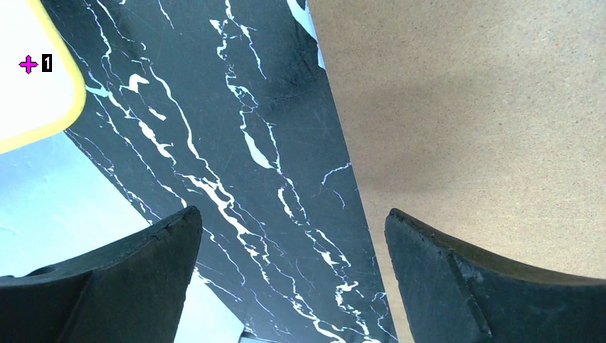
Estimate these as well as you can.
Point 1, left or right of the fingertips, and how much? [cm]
Left by 12.0 cm
